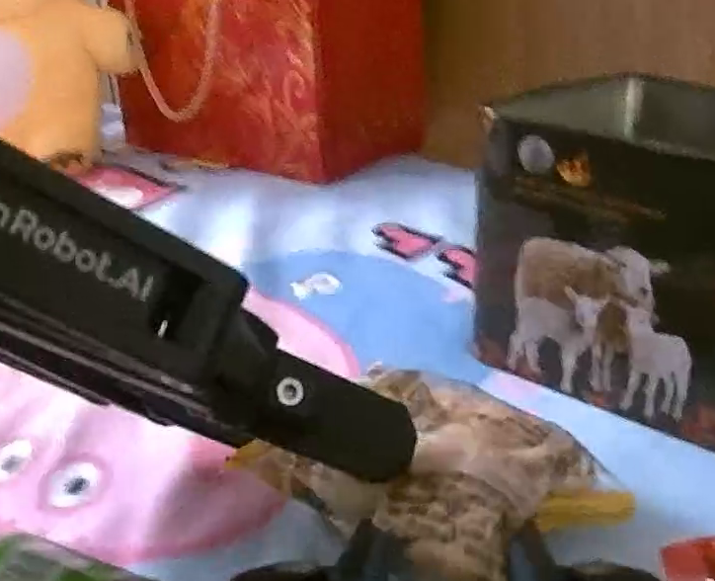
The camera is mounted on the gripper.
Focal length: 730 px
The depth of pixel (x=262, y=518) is 17.9 cm.
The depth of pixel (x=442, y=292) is 28.1 cm.
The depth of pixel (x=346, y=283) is 29.2 cm.
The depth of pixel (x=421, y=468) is 13.1 cm.
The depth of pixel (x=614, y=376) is 20.2 cm.
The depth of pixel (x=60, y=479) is 19.6 cm.
